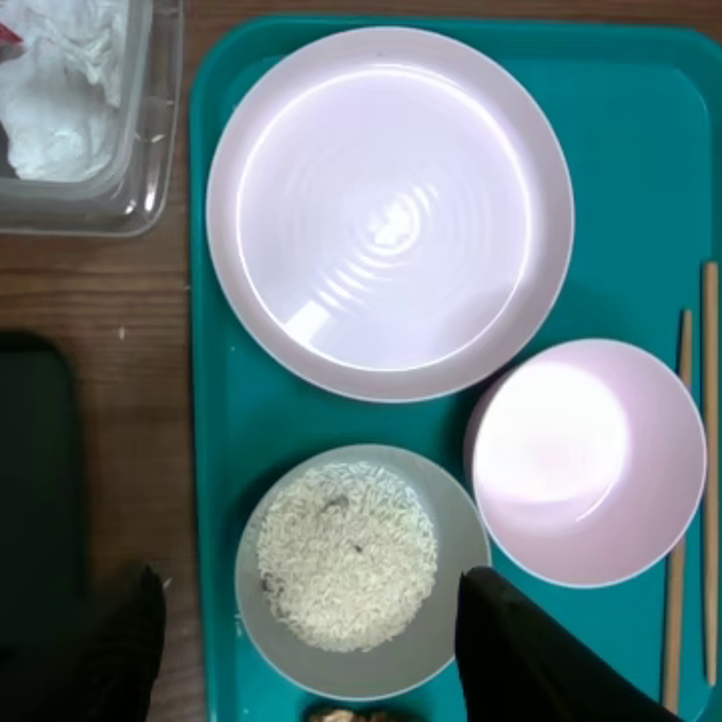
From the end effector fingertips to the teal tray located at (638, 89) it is 36.8 centimetres.
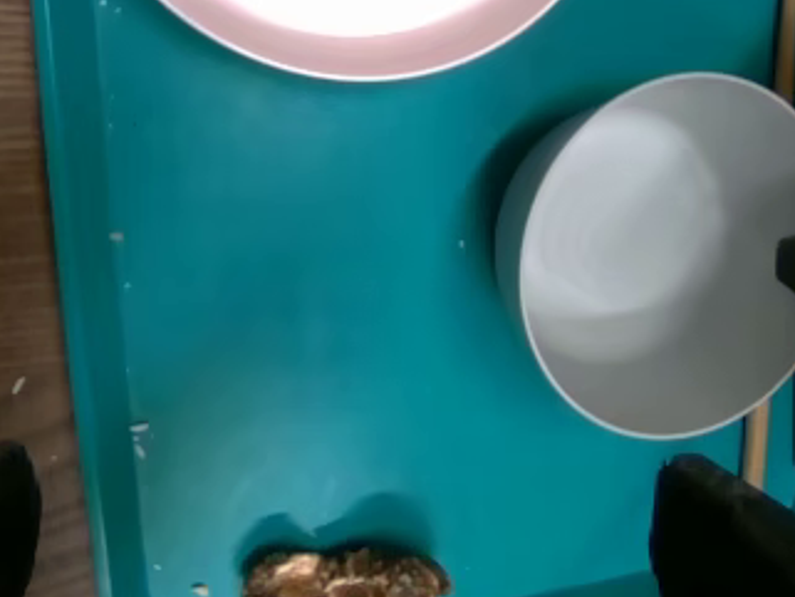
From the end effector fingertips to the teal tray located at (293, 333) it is 18.5 centimetres.
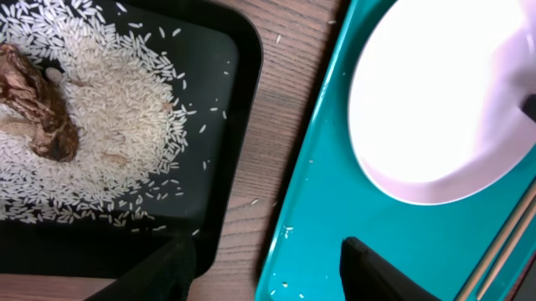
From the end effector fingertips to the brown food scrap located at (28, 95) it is 16.2 centimetres.
